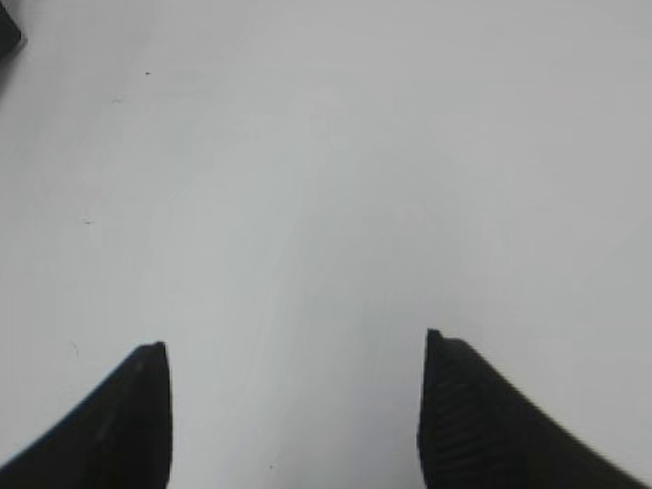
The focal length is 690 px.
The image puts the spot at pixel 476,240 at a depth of thirty-nine centimetres.
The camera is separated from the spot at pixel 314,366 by thirty-five centimetres.
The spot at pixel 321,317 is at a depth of thirty-six centimetres.
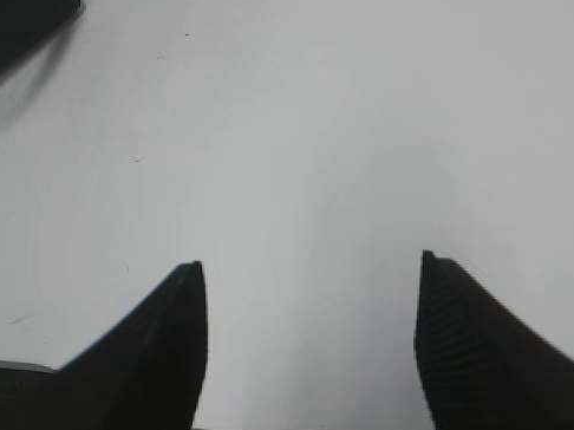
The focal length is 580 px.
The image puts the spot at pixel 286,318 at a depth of thirty-four centimetres.
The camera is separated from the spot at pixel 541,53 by forty-three centimetres.
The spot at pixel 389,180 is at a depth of thirty-eight centimetres.
